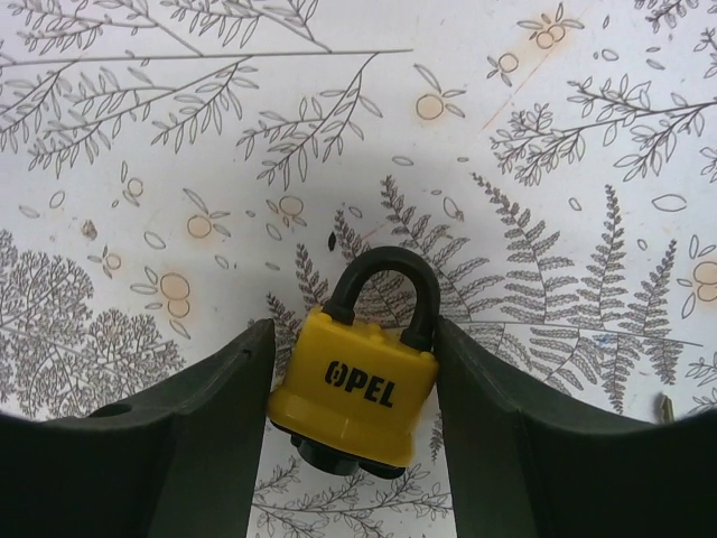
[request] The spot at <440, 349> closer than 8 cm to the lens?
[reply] No
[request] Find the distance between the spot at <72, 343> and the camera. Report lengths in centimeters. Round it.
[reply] 17 cm, roughly.
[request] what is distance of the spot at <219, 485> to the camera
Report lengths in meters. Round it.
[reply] Maybe 0.09 m.
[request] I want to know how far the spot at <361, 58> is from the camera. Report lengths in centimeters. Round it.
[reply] Roughly 14 cm from the viewpoint.
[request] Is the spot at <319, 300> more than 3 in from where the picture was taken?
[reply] Yes
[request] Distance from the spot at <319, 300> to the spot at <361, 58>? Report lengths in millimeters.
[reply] I get 81 mm.
